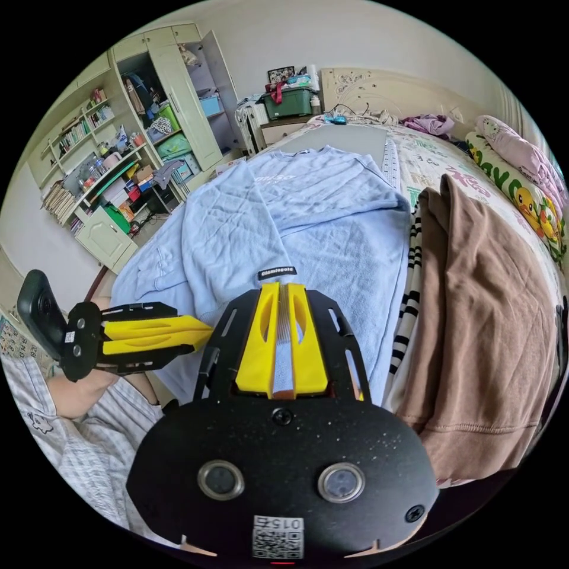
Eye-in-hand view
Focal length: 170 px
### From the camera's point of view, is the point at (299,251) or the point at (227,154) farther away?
the point at (227,154)

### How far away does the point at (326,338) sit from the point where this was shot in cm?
~8 cm

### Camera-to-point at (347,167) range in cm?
~35 cm

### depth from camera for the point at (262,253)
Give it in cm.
~24 cm

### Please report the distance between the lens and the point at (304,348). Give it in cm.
~7 cm

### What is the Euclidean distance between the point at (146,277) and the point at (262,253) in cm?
~24 cm

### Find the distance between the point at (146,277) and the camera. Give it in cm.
~26 cm

